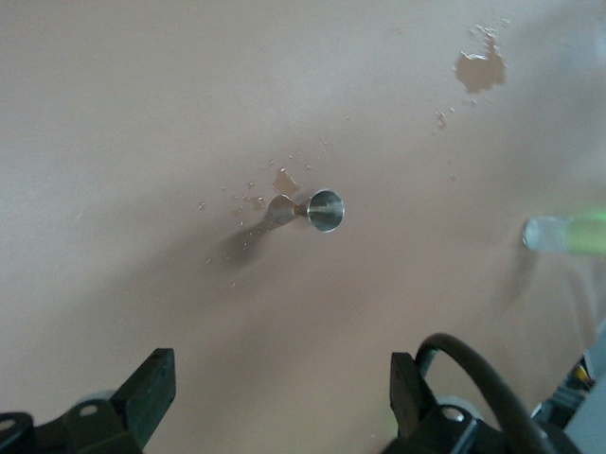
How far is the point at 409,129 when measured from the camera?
0.61m

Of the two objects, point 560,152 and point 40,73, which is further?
point 560,152

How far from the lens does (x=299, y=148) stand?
1.705 ft

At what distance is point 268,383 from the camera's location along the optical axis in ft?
1.70

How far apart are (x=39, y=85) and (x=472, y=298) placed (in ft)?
2.45

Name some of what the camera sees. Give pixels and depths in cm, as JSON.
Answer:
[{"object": "metal cup", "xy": [326, 211], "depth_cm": 42.8}]

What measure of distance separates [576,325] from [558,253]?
0.21 meters

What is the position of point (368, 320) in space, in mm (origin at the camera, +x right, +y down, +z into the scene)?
(102, 145, 597)

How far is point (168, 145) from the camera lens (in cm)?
43.6

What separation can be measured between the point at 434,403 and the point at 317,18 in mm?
542

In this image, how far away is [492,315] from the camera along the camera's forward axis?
0.75 metres

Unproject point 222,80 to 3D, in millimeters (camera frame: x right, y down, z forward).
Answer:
(-105, -190, 463)

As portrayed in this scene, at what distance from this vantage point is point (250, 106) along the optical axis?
1.581ft

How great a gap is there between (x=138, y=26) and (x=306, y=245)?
1.114ft

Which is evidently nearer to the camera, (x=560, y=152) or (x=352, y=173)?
(x=352, y=173)

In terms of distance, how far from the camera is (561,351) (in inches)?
34.76

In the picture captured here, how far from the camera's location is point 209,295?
18.53 inches

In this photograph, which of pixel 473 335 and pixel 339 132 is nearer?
pixel 339 132
